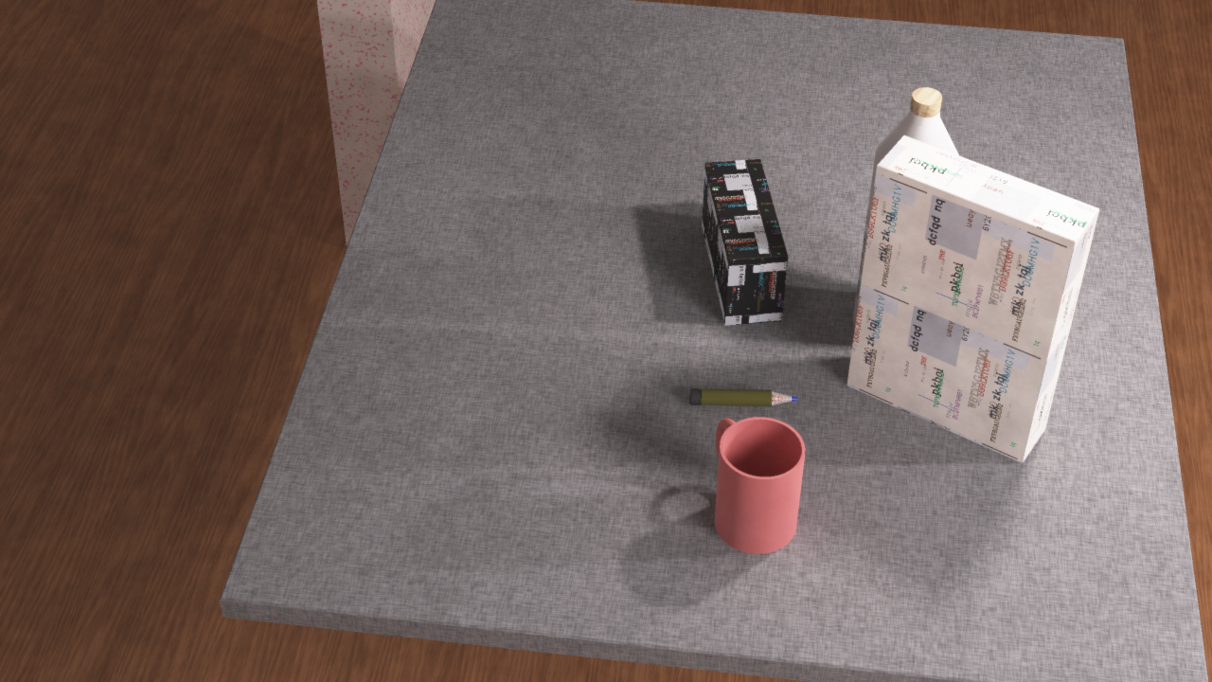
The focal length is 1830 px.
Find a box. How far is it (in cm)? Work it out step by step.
Location: (967, 296)
Endpoints: (862, 274), (1070, 325)
Size in pixels = √((1070 - 862)² + (325 - 274)²) = 214 px
Actual size ≈ 21.4 cm
Depth = focal length · actual size / size in pixels = 1830 · 21.4 / 214 = 183.0 cm
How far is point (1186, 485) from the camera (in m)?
2.878
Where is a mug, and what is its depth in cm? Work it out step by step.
Location: (757, 500)
Endpoints: (758, 553), (760, 417)
Size in pixels = √((760 - 758)² + (553 - 417)²) = 136 px
Actual size ≈ 13.5 cm
Depth = focal length · actual size / size in pixels = 1830 · 13.5 / 136 = 181.7 cm
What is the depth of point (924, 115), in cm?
185.0
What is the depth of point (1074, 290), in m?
1.783
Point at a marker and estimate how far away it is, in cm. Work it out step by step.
Location: (738, 397)
Endpoints: (690, 396), (797, 398)
Size in pixels = √((797 - 690)² + (398 - 396)²) = 107 px
Actual size ≈ 11.5 cm
Depth = focal length · actual size / size in pixels = 1830 · 11.5 / 107 = 196.7 cm
